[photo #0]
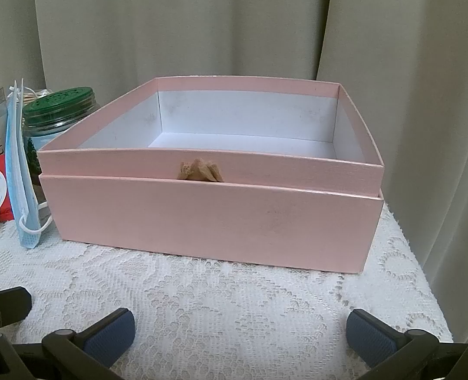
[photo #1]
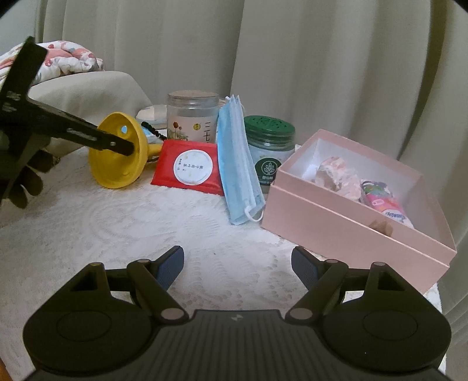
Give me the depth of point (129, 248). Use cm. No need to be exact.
18 centimeters

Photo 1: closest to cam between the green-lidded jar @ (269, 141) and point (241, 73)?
the green-lidded jar @ (269, 141)

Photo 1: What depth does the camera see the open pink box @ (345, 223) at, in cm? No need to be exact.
16 centimeters

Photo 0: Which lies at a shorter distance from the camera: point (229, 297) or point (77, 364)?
point (77, 364)

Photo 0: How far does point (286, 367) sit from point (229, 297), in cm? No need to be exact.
5 centimeters

